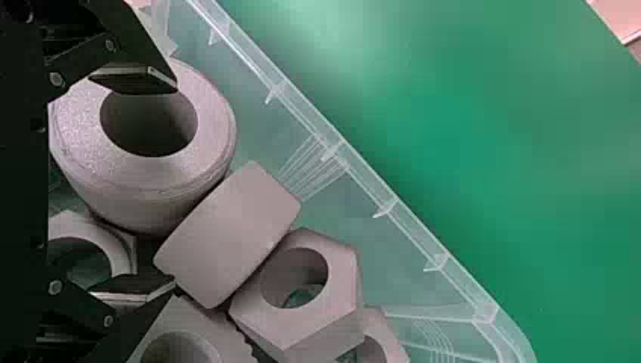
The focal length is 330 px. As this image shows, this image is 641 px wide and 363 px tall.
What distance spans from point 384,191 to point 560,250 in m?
0.416

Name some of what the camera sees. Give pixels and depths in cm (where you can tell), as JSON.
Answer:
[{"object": "hex nut", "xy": [340, 288], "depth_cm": 21.4}, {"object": "gray cylinder", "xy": [232, 233], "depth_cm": 18.9}, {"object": "small ring", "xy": [117, 241]}, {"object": "large ring", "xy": [216, 132]}]

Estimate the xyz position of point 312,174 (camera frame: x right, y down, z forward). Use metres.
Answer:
(-0.007, -0.007, 0.222)

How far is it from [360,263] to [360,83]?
25.4 centimetres

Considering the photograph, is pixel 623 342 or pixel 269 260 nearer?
pixel 269 260

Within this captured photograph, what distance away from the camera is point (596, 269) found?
0.479m

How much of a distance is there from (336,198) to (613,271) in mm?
524

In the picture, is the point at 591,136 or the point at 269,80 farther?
the point at 591,136

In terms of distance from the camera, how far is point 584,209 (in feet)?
1.681

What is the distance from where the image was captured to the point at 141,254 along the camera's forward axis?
22.7cm

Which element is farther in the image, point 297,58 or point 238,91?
point 297,58

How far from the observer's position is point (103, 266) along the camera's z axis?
24.3cm

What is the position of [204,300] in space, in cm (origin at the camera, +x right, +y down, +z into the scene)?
(-7.1, 7.0, 19.8)

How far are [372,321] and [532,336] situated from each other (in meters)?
0.268

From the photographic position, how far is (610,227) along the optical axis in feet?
1.713

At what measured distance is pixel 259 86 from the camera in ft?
0.645

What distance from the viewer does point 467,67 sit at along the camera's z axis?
0.514 meters

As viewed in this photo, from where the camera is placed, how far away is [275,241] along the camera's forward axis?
0.196 metres
